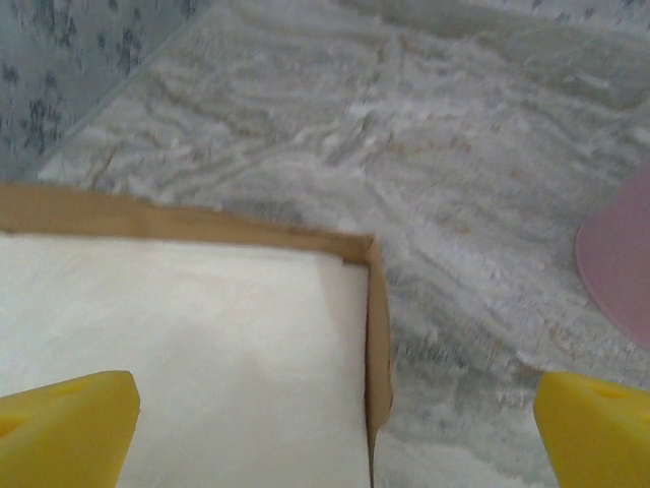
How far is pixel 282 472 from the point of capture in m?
0.121

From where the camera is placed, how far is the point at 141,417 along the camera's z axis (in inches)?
5.00

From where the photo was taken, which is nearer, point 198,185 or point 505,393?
point 505,393

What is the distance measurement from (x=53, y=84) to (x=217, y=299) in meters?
0.260

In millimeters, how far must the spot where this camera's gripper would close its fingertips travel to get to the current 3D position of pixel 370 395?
48

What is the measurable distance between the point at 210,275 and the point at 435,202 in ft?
0.452

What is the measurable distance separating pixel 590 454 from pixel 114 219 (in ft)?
0.558

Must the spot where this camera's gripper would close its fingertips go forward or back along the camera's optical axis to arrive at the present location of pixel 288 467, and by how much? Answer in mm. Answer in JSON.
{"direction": "forward", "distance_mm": 29}

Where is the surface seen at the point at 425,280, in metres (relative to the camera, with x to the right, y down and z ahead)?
(0.048, 0.018, 0.202)

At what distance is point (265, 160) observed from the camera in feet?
0.808

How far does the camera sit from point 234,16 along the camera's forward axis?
1.154ft

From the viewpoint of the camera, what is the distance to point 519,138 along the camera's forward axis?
27.4cm

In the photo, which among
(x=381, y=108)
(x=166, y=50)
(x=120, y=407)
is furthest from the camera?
(x=166, y=50)

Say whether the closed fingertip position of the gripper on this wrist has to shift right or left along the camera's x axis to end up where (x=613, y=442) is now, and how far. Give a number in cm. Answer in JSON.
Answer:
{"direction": "right", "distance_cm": 4.8}

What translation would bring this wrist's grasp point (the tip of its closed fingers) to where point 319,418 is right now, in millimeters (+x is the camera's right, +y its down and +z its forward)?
(-5, 21, 36)

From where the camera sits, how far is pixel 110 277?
0.157 m

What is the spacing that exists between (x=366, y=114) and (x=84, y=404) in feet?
0.813

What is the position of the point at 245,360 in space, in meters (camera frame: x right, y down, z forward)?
(-0.030, 0.041, 0.140)

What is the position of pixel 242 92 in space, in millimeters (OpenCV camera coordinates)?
(-63, -110, 287)

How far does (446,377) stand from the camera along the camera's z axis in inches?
6.83

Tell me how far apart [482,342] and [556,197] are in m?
0.116

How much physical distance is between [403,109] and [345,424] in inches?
8.90

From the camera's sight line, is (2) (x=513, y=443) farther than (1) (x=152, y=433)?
Yes

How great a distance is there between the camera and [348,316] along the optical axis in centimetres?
14.8

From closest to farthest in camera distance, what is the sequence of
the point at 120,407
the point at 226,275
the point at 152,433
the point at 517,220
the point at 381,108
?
1. the point at 120,407
2. the point at 152,433
3. the point at 226,275
4. the point at 517,220
5. the point at 381,108

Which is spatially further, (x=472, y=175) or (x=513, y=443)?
(x=472, y=175)

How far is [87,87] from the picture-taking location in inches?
12.91
